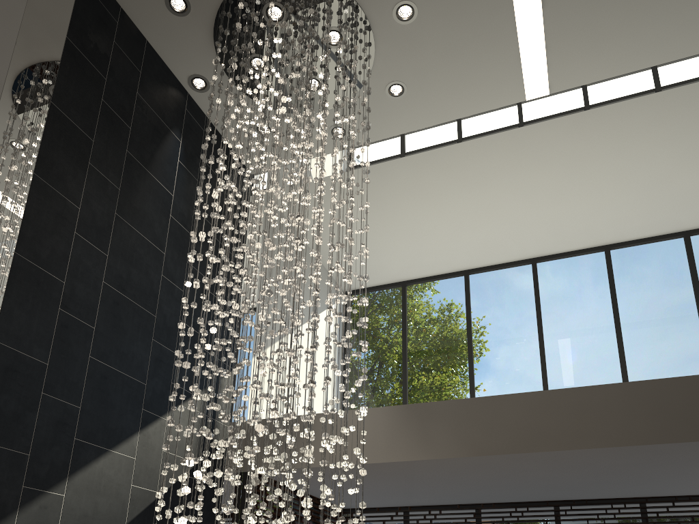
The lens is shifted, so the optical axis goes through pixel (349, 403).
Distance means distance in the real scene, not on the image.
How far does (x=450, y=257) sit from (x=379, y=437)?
138 inches

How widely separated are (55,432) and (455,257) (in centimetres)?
554

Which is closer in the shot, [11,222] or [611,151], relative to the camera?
[11,222]

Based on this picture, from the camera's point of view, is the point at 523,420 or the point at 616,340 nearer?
the point at 523,420

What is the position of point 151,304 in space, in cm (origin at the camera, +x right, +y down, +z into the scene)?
(-151, -75, 448)

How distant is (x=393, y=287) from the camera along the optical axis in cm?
825

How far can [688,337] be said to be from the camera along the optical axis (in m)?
6.61

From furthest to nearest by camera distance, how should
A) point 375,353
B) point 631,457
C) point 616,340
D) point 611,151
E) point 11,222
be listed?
point 375,353, point 616,340, point 611,151, point 631,457, point 11,222

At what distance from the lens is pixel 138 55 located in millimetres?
4641

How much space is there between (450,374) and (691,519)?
121 inches

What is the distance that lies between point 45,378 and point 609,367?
5.86m

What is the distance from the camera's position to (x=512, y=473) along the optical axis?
5.26 m

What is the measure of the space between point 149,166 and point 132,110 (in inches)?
16.2

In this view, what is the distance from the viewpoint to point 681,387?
4.31m

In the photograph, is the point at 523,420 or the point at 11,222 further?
the point at 523,420

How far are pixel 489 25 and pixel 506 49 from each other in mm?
271

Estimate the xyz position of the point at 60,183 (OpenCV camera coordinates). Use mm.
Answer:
(-1849, -1404, 3764)

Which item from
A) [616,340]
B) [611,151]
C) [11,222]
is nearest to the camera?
[11,222]

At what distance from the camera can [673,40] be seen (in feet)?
15.3

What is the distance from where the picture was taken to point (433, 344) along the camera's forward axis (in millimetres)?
7744

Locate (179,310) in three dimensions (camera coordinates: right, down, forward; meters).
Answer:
(-1.39, -0.75, 4.80)

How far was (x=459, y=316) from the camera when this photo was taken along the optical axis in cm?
773

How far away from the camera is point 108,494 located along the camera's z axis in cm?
389
